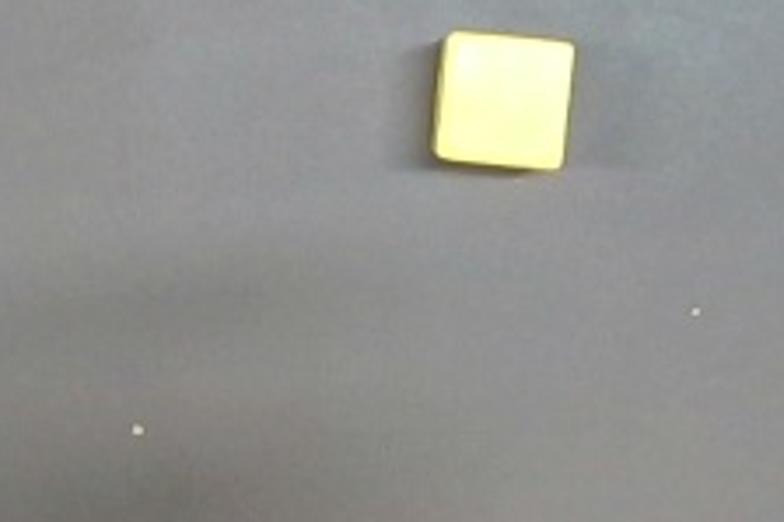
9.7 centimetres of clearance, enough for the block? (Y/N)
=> Y
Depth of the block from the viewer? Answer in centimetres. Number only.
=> 52.4
